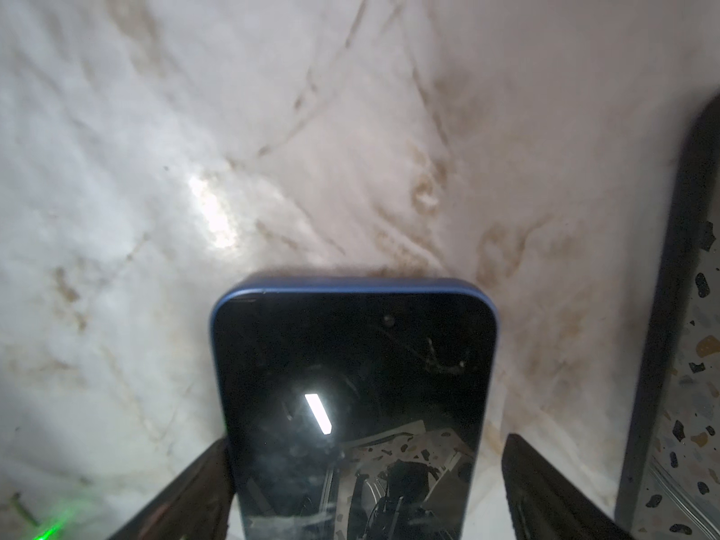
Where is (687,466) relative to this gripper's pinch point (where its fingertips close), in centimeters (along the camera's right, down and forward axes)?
(10.5, 0.7, 0.0)

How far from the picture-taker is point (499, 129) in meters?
0.070

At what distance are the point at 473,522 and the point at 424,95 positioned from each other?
131 millimetres

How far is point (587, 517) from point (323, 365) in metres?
0.065

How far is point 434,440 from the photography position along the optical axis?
0.273 ft

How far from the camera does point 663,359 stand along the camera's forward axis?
0.273 feet

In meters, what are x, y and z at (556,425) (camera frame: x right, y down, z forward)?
(0.064, 0.048, 0.095)

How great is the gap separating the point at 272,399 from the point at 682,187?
0.371 ft

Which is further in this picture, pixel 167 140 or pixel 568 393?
pixel 568 393

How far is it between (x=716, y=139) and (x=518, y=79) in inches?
1.79

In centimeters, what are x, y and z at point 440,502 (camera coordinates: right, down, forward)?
(2.5, 6.8, 9.0)

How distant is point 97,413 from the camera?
0.286ft

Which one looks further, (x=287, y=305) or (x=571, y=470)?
(x=571, y=470)

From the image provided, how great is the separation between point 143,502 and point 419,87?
0.139 metres

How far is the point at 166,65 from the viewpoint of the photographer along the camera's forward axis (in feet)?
0.208

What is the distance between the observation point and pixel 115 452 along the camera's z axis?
91 mm

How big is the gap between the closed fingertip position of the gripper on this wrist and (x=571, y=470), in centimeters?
7.3

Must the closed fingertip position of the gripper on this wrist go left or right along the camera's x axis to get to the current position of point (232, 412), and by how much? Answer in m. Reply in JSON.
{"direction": "left", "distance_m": 0.036}

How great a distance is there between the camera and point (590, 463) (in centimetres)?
10.0

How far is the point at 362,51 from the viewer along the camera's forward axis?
64 mm

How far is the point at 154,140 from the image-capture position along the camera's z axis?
0.067 metres

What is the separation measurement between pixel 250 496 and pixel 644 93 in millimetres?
140

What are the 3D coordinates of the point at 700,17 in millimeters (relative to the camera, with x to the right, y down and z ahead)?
(73, -51, 65)
